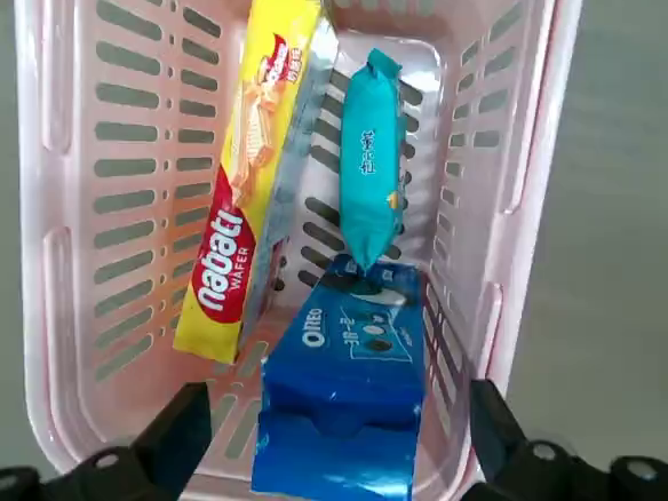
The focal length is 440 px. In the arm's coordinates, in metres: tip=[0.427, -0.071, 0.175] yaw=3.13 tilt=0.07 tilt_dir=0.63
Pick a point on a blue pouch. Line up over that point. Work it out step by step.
Blue pouch: at (343, 411)
Spot straight below the gripper: (343, 383)
Offset right in the picture ≈ 0.000 m
Offset up in the picture ≈ -0.010 m
Picture right, in the arm's axes = (cos(yaw), sin(yaw)) = (cos(3.13), sin(3.13)) = (-1.000, 0.012)
Picture up, in the arm's axes = (-sin(yaw), cos(yaw)) = (-0.012, -1.000)
Move = offset right * picture right + offset up * picture up = 0.000 * (-1.000, 0.012) + (-0.010) * (-0.012, -1.000) = (0.000, 0.010) m
Target = tip + move = (0.427, -0.071) + (0.000, 0.010) = (0.427, -0.061) m
Length of the move = sqrt(0.000^2 + 0.010^2) = 0.010 m
Lined up before moving (within 0.02 m)? 0.010 < 0.02, so yes
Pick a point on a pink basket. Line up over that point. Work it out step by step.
Pink basket: at (68, 182)
Spot straight below the gripper: (343, 383)
Offset right in the picture ≈ -0.117 m
Offset up in the picture ≈ 0.070 m
Picture right, in the arm's axes = (cos(yaw), sin(yaw)) = (cos(3.13), sin(3.13)) = (-1.000, 0.012)
Picture up, in the arm's axes = (-sin(yaw), cos(yaw)) = (-0.012, -1.000)
Move = offset right * picture right + offset up * picture up = -0.117 * (-1.000, 0.012) + 0.070 * (-0.012, -1.000) = (0.116, -0.071) m
Target = tip + move = (0.427, -0.071) + (0.116, -0.071) = (0.543, -0.142) m
Length of the move = sqrt(0.116^2 + (-0.071)^2) = 0.136 m
Lined up before moving (within 0.02 m)? 0.136 >= 0.02, so no
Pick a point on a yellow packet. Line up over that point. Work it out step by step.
Yellow packet: at (245, 233)
Spot straight below the gripper: (343, 383)
Offset right in the picture ≈ -0.058 m
Offset up in the picture ≈ 0.040 m
Picture right, in the arm's axes = (cos(yaw), sin(yaw)) = (cos(3.13), sin(3.13)) = (-1.000, 0.012)
Picture up, in the arm's axes = (-sin(yaw), cos(yaw)) = (-0.012, -1.000)
Move = offset right * picture right + offset up * picture up = -0.058 * (-1.000, 0.012) + 0.040 * (-0.012, -1.000) = (0.058, -0.041) m
Target = tip + move = (0.427, -0.071) + (0.058, -0.041) = (0.485, -0.112) m
Length of the move = sqrt(0.058^2 + (-0.041)^2) = 0.071 m
Lined up before moving (within 0.02 m)? 0.071 >= 0.02, so no
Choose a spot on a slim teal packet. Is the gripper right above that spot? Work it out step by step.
Slim teal packet: at (374, 175)
Spot straight below the gripper: (343, 383)
Offset right in the picture ≈ 0.005 m
Offset up in the picture ≈ 0.067 m
Picture right, in the arm's axes = (cos(yaw), sin(yaw)) = (cos(3.13), sin(3.13)) = (-1.000, 0.012)
Picture up, in the arm's axes = (-sin(yaw), cos(yaw)) = (-0.012, -1.000)
Move = offset right * picture right + offset up * picture up = 0.005 * (-1.000, 0.012) + 0.067 * (-0.012, -1.000) = (-0.006, -0.067) m
Target = tip + move = (0.427, -0.071) + (-0.006, -0.067) = (0.421, -0.138) m
Length of the move = sqrt((-0.006)^2 + (-0.067)^2) = 0.067 m
Lined up (within 0.02 m)? 0.067 >= 0.02, so no
